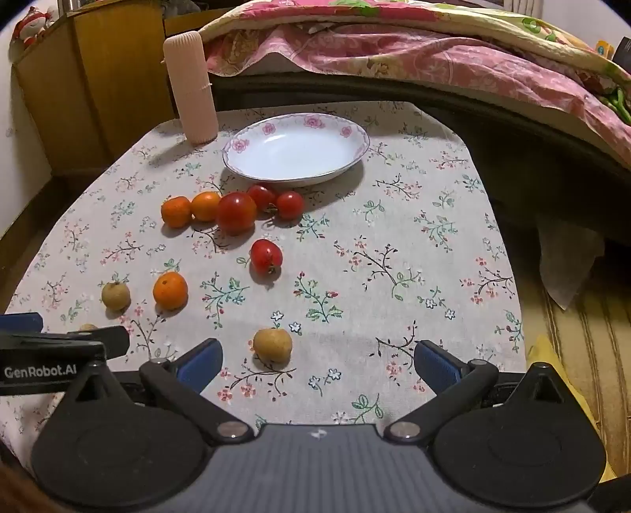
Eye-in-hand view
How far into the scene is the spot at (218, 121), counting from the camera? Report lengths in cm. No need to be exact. 45 cm.
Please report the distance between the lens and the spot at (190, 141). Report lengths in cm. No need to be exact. 41 cm.
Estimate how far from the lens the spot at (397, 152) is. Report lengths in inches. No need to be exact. 15 in.
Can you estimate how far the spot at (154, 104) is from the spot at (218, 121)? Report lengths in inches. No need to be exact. 21 in.
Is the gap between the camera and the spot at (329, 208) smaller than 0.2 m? No.
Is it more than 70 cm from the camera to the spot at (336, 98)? No.
